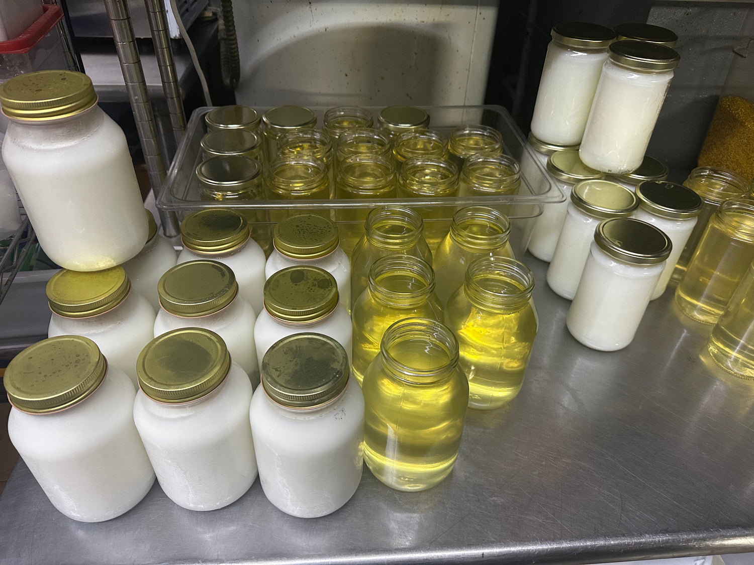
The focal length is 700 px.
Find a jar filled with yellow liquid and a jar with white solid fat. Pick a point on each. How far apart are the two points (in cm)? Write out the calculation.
Jar filled with yellow liquid: pixel (414, 405), depth ≈ 62.9 cm
Jar with white solid fat: pixel (77, 429), depth ≈ 57.9 cm
Offset in the image plane ≈ 28.0 cm
Depth offset = 62.9 - 57.9 = 5.0 cm
Distance = √(offset in the image plane² + depth offset²) = √(28.0² + 5.0²) = 28.4 cm
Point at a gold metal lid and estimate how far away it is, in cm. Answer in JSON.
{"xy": [54, 373], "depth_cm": 57.7}
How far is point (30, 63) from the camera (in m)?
0.741
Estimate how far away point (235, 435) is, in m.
0.607
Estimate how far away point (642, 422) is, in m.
0.764
